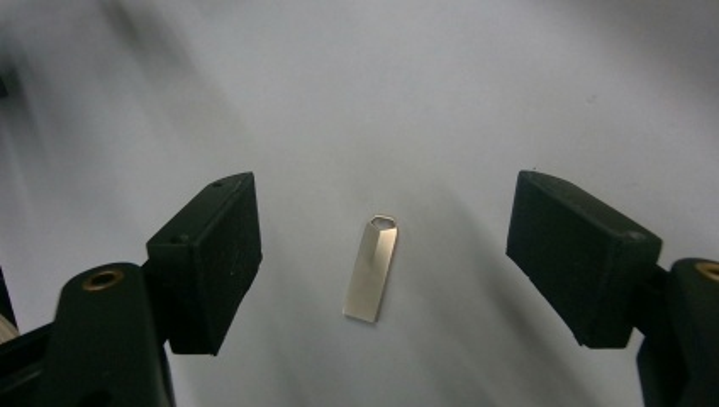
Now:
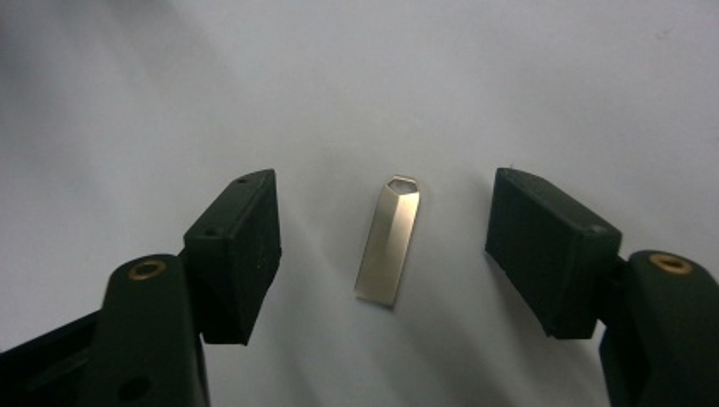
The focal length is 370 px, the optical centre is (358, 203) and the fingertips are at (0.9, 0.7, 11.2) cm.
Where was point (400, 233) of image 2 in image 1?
[381, 261]
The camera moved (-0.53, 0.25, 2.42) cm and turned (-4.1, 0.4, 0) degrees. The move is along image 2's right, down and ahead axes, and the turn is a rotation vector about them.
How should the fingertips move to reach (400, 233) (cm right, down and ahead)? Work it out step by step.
Match in image 1: (381, 261)
Lens distortion: small
Corrected for the turn = (381, 261) rotated by (4.1, -0.4, 0) degrees = (378, 234)
Disparity in x = 378 - 400 = -22 px
Pixels from centre = 378 - 358 = 20 px
Depth = (focal length × move right - pixels from centre × move ahead) / disparity = (370 × (-0.53) - 20 × 2.42) / (-22) = (-196.1 - 48.4) / (-22) = -244.5 / (-22) = 11.1 cm
Right of the camera = (x - centre x) × depth / focal length = (400 - 358) × 11.1 / 370 = 1.3 cm
Down from the camera = (y - centre y) × depth / focal length = (233 - 203) × 11.1 / 370 = 0.9 cm
From the fingertips = (right, down, depth) - fingertips = (1.3, 0.9, 11.1) - (0.9, 0.7, 11.2) = (0.4, 0.2, -0.1) cm
Between the fingers? yes
